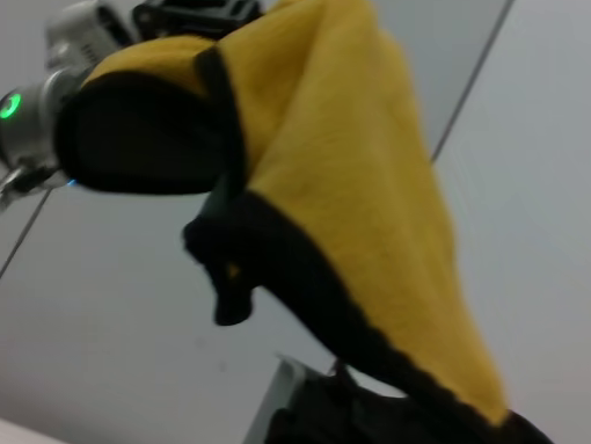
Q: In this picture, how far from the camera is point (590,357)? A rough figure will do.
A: 78 cm
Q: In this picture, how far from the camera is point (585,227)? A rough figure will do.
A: 78 cm
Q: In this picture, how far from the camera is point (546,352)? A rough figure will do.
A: 77 cm
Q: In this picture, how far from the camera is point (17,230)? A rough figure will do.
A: 75 cm
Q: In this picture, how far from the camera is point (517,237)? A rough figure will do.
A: 78 cm
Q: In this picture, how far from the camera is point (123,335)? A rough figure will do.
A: 78 cm
